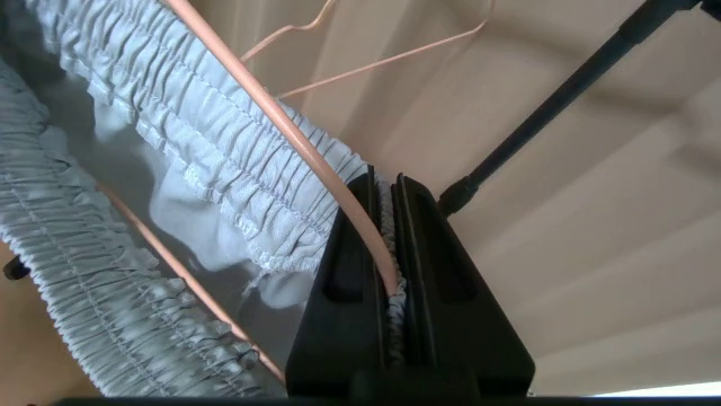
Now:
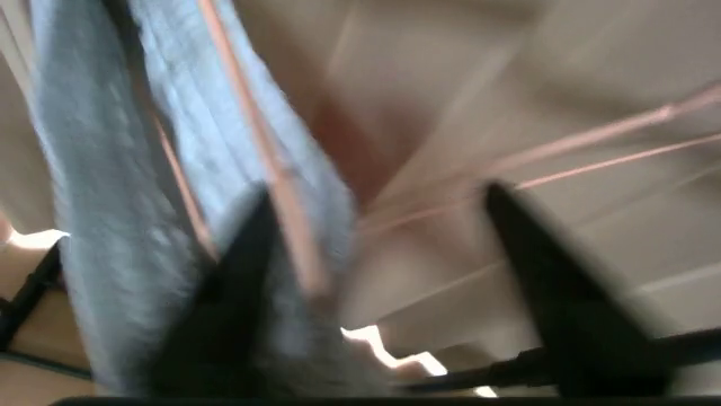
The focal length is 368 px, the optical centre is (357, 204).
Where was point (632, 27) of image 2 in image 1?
out of view
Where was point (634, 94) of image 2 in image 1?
[526, 17]
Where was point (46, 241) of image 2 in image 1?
hidden
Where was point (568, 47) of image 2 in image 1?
out of view
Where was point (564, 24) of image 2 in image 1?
out of view
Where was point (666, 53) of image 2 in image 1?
out of view
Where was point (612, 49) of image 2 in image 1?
out of view
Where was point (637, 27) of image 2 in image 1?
out of view
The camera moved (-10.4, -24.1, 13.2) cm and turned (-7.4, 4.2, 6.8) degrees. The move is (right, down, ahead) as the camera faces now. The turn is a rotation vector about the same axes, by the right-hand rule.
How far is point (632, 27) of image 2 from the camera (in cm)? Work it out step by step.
Match in image 1: out of view, so can't triangulate
Depth ~ 29.8 cm
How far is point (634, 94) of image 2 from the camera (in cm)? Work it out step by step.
Match in image 1: (526, 17)
Lens distortion: small
Without the rotation = (526, 17) rotated by (7.4, -4.2, -6.8) degrees = (479, -59)
Parallax in x = 479 - 634 = -155 px
Pixels from centre = 479 - 357 = 122 px
Depth = (focal length * move right - pixels from centre * move ahead) / parallax = (368 * (-10.4) - 122 * 13.2) / (-155) = (-3827.2 - 1610.4) / (-155) = -5437.6 / (-155) = 35.1 cm
